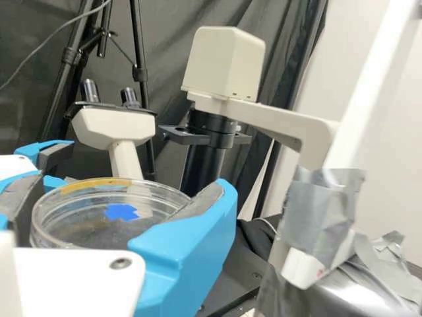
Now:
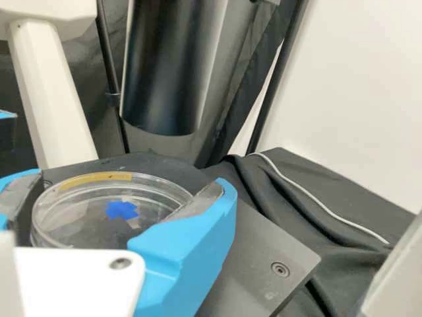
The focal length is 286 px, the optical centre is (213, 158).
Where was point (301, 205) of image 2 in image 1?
hidden
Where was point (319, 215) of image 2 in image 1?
hidden
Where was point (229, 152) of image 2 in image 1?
[237, 218]
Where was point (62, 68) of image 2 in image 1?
[137, 165]
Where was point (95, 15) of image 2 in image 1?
[154, 133]
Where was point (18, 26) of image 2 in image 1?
[117, 144]
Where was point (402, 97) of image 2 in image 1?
[374, 173]
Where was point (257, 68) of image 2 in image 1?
[258, 149]
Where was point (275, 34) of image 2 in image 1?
hidden
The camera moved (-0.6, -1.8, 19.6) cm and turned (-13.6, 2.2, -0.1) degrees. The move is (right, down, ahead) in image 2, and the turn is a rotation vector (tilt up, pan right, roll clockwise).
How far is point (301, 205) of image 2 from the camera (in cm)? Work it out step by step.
In image 1: hidden, so can't triangulate
Depth ≈ 66.0 cm
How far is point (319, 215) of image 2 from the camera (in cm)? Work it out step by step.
In image 1: hidden, so can't triangulate
Depth ≈ 64.1 cm
